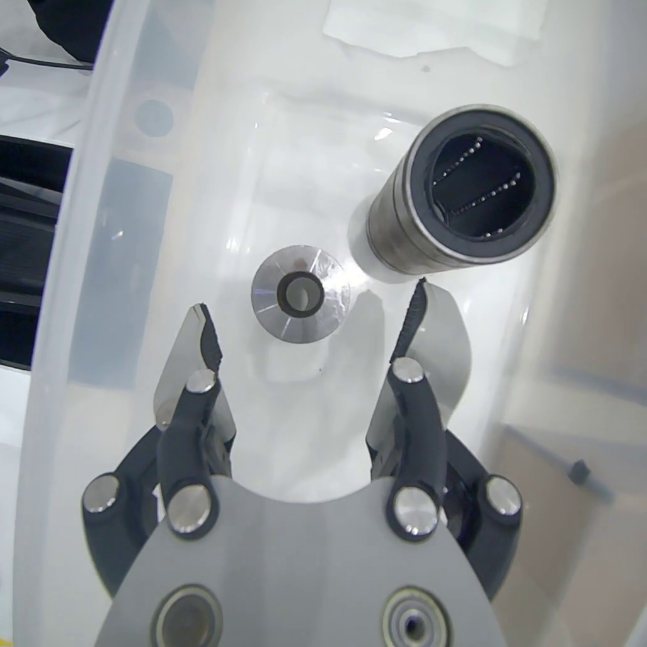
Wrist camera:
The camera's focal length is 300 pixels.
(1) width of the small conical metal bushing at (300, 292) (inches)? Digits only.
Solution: 1.4
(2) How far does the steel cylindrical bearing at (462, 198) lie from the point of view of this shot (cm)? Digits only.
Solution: 12.2
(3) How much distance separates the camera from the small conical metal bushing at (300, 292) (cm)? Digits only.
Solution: 11.5
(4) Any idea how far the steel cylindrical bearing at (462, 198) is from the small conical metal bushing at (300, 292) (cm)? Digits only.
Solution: 7.7
